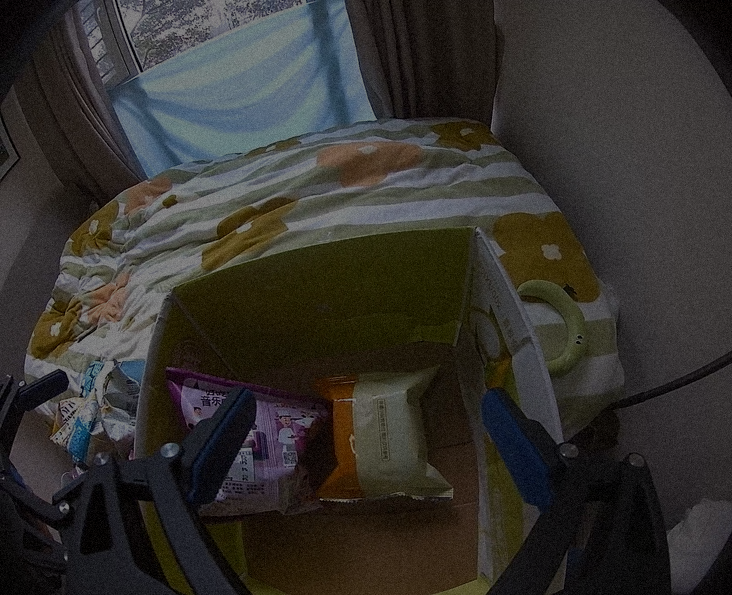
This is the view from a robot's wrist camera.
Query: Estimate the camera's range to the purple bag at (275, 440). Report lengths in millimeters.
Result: 164 millimeters
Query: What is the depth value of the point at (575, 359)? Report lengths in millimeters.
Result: 382 millimeters
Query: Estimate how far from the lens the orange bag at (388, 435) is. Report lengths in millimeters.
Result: 173 millimeters
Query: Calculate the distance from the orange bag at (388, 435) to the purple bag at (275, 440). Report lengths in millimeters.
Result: 75 millimeters
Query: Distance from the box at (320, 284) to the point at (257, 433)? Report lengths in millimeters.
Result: 117 millimeters
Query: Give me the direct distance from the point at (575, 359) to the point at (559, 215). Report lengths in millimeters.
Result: 370 millimeters
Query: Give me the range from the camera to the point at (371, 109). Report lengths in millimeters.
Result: 1051 millimeters
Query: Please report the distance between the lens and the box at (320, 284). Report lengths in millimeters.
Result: 210 millimeters
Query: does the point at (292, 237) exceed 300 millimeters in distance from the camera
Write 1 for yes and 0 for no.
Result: 1
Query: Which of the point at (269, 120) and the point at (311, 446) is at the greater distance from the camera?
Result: the point at (269, 120)
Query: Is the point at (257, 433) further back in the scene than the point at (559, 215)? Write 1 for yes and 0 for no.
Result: 0
